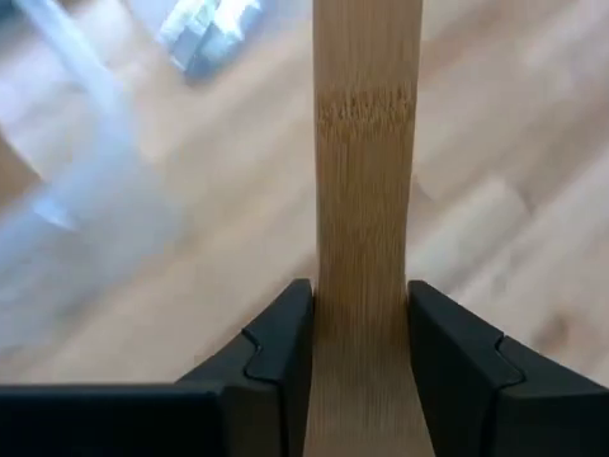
0.49 metres — is the surface at (593,338) closer than that to the camera?
[A] Yes
[B] No
A
0.8 metres — is the surface at (55,84) closer than that to the camera?
[A] No
[B] Yes
B
0.2 metres — is the light wooden utensil at (367,166) closer than that to the camera?
[A] No
[B] Yes
B
0.05 metres — is the surface at (324,296) closer than that to the camera?
[A] Yes
[B] No
B
0.1 metres — is the surface at (558,184) closer than that to the camera?
[A] No
[B] Yes
A
0.05 metres — is the surface at (400,46) closer than that to the camera?
[A] Yes
[B] No
B
Say which is more distant from the camera: the surface at (196,356) or the surface at (147,117).
[A] the surface at (147,117)
[B] the surface at (196,356)
A
How far does the surface at (55,84) sit from the light wooden utensil at (367,166)?
[A] 1.02 metres
[B] 0.34 metres
[C] 0.71 metres
[D] 0.49 metres
B
